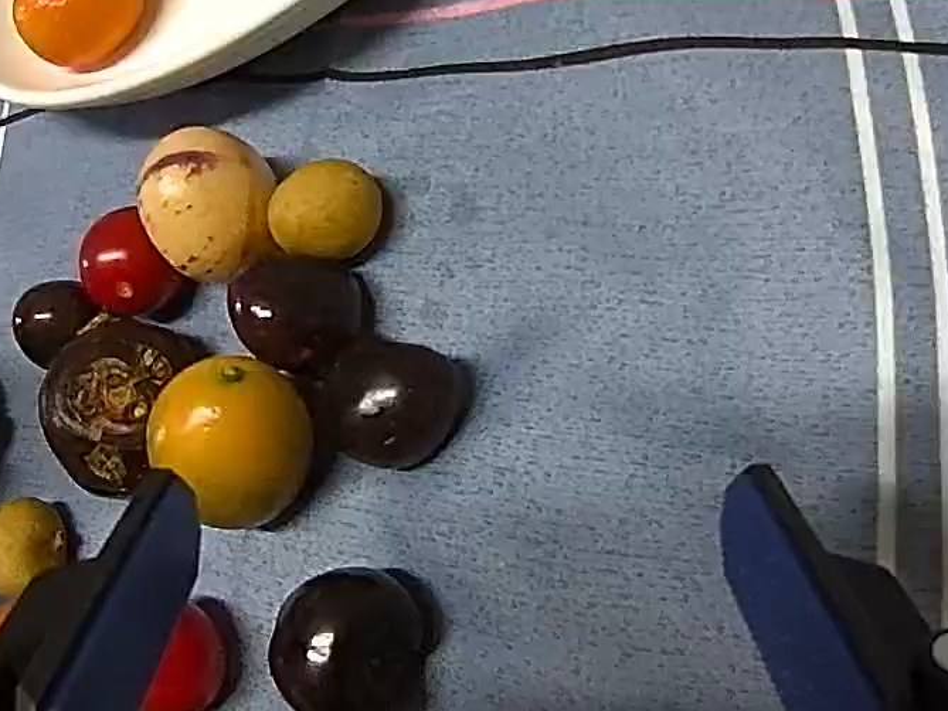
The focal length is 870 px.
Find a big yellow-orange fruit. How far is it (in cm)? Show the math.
Position in the image: (228, 427)
Endpoints: (177, 376), (293, 501)
Apparent span = sqrt((293 - 177)^2 + (501 - 376)^2) = 171 px
Physical span: about 3.7 cm
Distance from the camera = focal length * physical span / apparent span = 870 * 3.7 / 171 = 18.8 cm
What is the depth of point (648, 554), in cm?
16.3
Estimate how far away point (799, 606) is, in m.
0.087
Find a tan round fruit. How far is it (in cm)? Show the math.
Position in the image: (204, 190)
Endpoints: (205, 128), (205, 281)
Apparent span = 281 - 128 = 153 px
Physical span: about 3.9 cm
Distance from the camera = focal length * physical span / apparent span = 870 * 3.9 / 153 = 22.2 cm
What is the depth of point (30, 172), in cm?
28.9
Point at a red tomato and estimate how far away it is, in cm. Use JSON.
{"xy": [125, 272], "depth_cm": 22.0}
